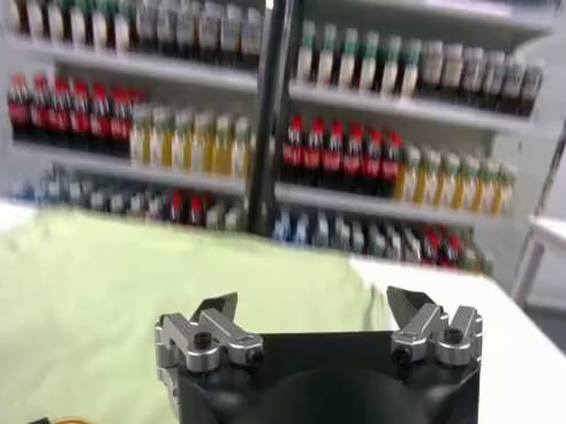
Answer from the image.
<question>I'm checking: the surface at (30, 68) further than 300cm from the camera? Reply YES or NO.</question>
<answer>NO</answer>
<question>Between the surface at (430, 130) and the surface at (347, 305), which is nearer the lens?</question>
<answer>the surface at (347, 305)</answer>
<question>depth from camera for the surface at (198, 36)
Give it in centimeters.</question>
<answer>116.1cm</answer>
<question>The surface at (428, 174) is how far from the camera in centimeters?</question>
<answer>117.3cm</answer>
<question>Estimate the camera's range to the surface at (166, 33). Give it in centimeters.</question>
<answer>115.7cm</answer>
